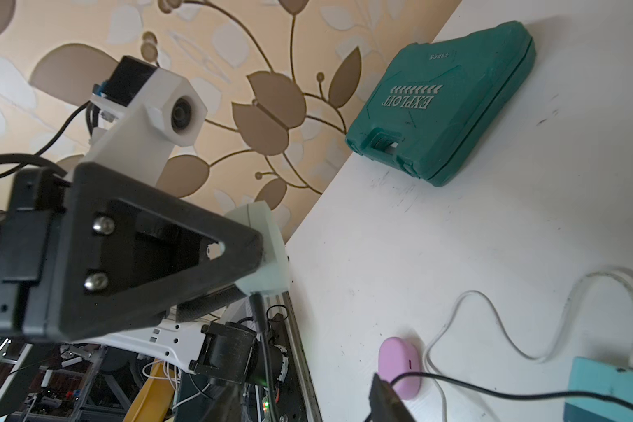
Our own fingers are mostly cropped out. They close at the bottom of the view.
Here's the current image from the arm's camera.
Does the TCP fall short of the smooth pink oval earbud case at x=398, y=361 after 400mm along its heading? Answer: No.
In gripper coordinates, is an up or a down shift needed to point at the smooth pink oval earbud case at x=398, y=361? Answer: Down.
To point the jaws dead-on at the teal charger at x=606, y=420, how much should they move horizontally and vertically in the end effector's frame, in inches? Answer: 7.4in right; 3.2in down.
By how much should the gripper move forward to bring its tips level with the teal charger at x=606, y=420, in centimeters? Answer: 4.6cm.
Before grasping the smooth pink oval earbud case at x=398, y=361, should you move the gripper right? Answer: Yes.
